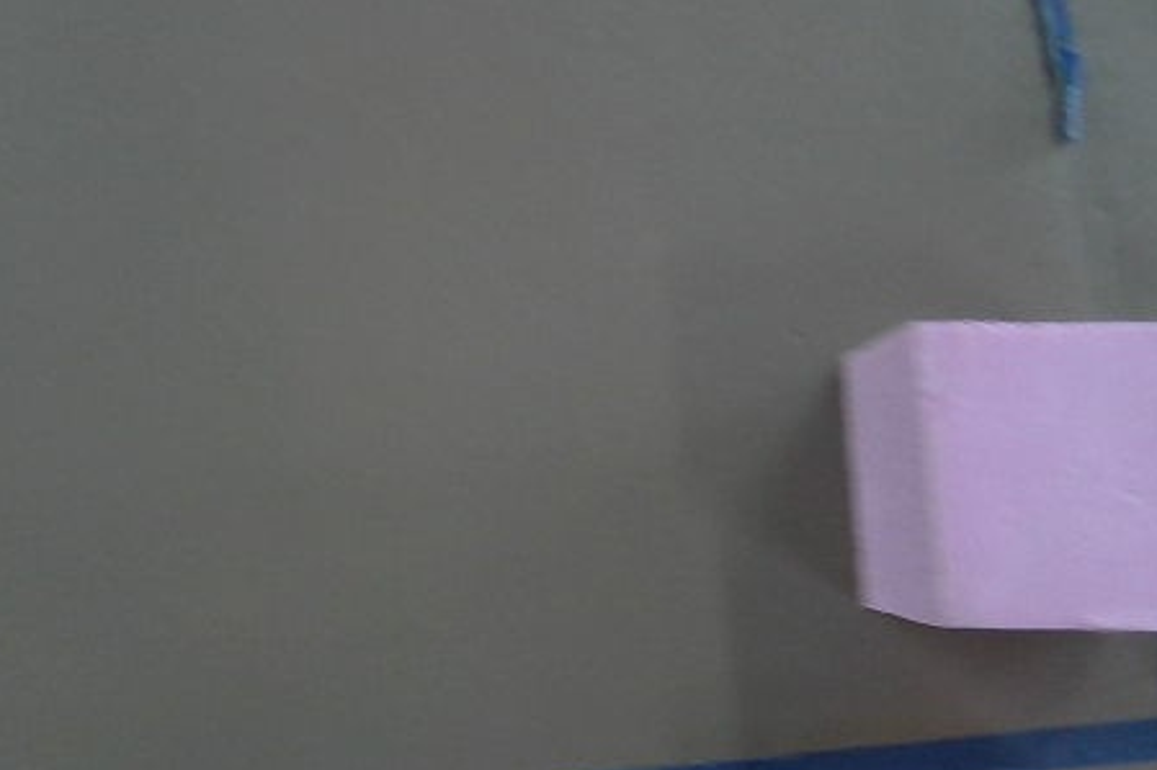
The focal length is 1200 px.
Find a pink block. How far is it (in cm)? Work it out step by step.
Position in the image: (1050, 472)
Opposite edges: (1055, 323), (1055, 629)
Span in the image = 629 - 323 = 306 px
Real span ≈ 6.3 cm
Depth = focal length · real span / span in the image = 1200 · 6.3 / 306 = 24.7 cm
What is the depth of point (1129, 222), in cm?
31.2
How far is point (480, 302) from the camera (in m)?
0.311
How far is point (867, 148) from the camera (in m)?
0.316
